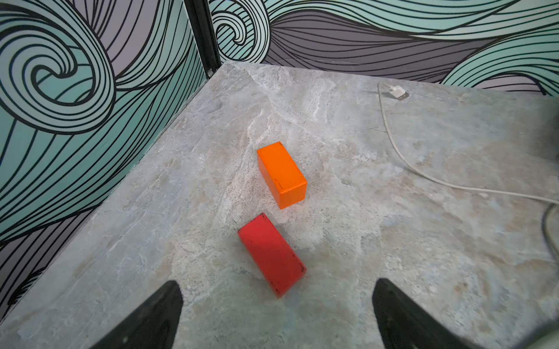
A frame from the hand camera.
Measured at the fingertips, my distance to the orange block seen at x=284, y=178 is 10.4 cm.
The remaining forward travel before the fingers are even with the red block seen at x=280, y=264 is 4.8 cm.
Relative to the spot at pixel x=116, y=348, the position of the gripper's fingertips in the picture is higher.
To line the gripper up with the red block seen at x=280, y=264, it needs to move 0.4 cm right.
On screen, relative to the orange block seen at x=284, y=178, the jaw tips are lower.
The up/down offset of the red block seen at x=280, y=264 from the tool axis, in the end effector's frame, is 4.1 cm down.
